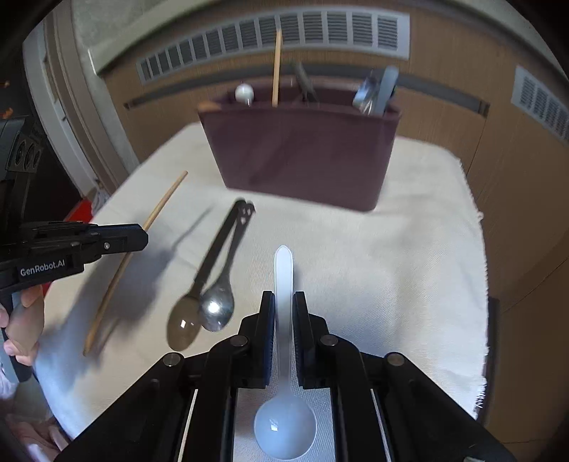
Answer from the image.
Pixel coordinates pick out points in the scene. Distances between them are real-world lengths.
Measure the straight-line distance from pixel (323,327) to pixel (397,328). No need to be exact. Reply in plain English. Estimated: 8 centimetres.
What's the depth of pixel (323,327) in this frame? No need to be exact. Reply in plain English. The depth is 9 centimetres.
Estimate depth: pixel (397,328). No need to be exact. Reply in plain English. The depth is 13 centimetres.
